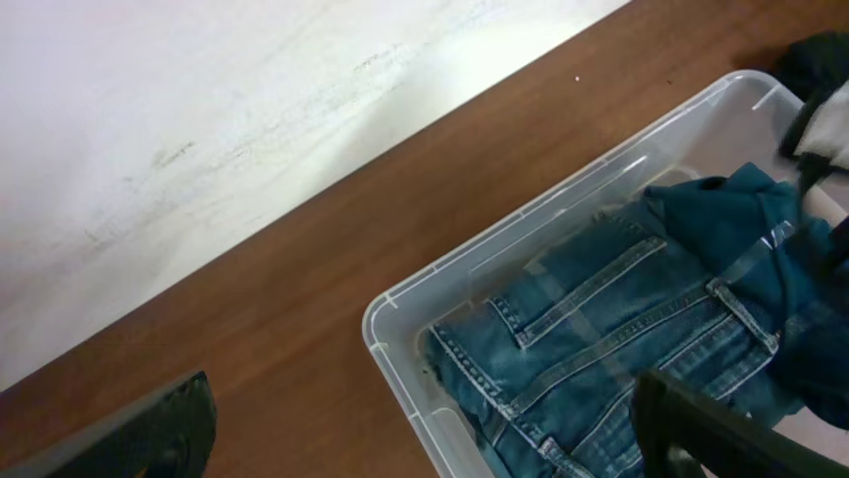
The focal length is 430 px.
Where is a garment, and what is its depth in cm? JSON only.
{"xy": [624, 304], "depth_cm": 33.9}
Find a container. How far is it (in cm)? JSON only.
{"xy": [720, 132], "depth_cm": 40.2}
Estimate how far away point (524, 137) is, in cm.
51.5
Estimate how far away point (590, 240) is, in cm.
36.4
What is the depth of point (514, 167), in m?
0.504
